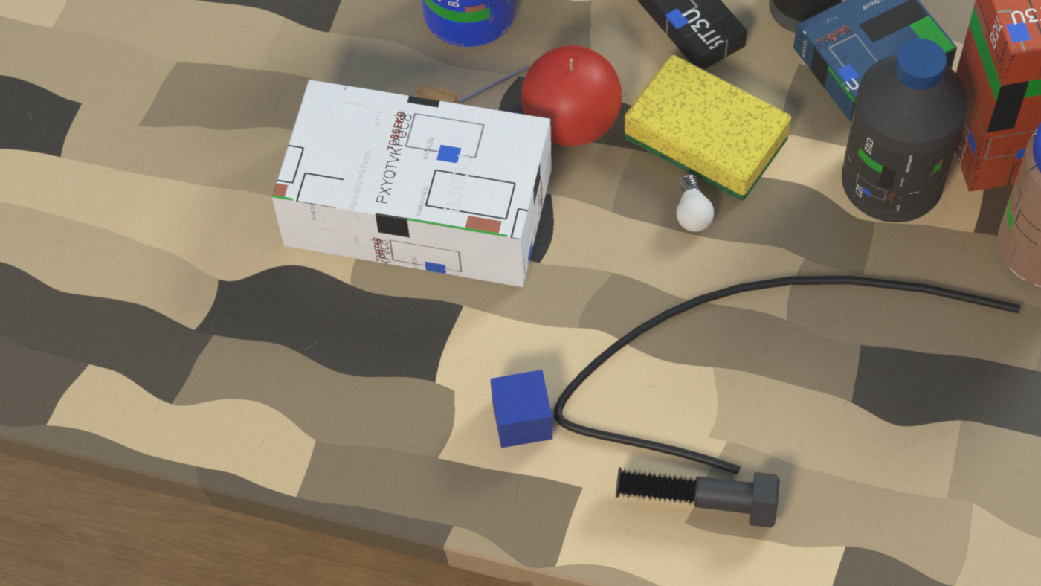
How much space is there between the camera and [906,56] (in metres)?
1.312

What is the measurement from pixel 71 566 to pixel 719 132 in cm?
95.8

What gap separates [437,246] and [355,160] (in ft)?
0.255

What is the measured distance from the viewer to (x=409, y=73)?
1.486 metres

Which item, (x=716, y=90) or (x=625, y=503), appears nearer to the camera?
(x=625, y=503)

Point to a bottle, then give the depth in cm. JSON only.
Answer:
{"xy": [903, 133], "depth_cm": 133.0}

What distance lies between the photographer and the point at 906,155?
134.5cm

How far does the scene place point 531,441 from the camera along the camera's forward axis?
134.3 centimetres

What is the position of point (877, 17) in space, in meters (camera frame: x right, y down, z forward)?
(0.247, -0.191, 1.463)

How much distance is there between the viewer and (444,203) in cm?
135.9

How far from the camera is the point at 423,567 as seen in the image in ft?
6.813

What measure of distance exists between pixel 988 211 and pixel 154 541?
39.53 inches

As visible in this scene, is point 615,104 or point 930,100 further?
point 615,104

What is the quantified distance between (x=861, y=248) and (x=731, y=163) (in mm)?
104

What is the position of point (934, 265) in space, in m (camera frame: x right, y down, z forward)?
(0.274, -0.018, 1.400)

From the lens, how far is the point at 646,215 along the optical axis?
56.10 inches

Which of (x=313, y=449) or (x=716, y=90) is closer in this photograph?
(x=313, y=449)

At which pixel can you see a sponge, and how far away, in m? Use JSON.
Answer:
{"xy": [707, 127], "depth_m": 1.424}

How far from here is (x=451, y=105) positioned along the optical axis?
1395mm
